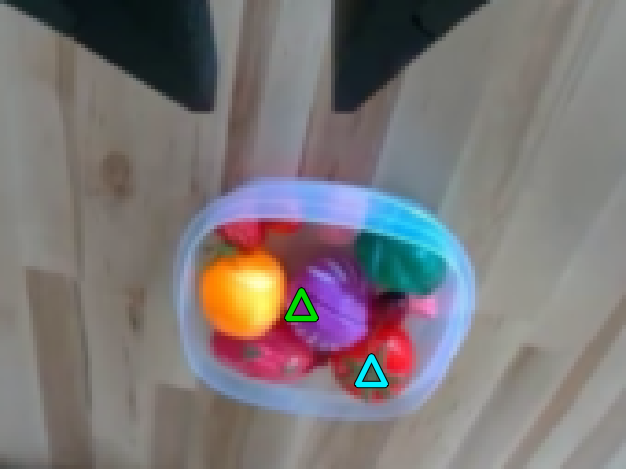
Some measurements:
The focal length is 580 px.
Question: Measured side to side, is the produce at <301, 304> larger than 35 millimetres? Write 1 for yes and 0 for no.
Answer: 1

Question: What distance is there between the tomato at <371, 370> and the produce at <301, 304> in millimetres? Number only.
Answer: 65

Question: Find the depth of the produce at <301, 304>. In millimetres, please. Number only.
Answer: 333

